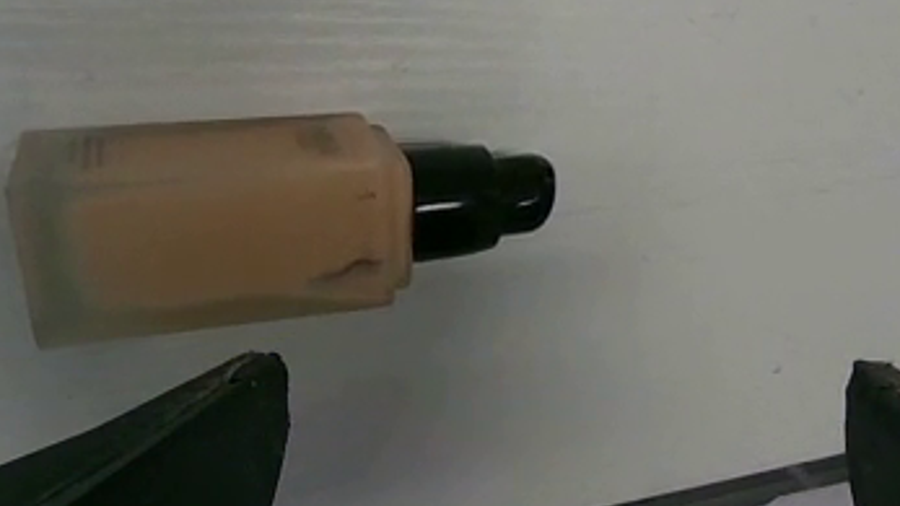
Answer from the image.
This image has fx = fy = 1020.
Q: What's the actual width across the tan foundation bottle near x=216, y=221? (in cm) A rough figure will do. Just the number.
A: 4
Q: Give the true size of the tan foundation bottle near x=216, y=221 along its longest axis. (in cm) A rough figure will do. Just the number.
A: 10
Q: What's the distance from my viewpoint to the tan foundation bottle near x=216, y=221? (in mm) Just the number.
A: 183
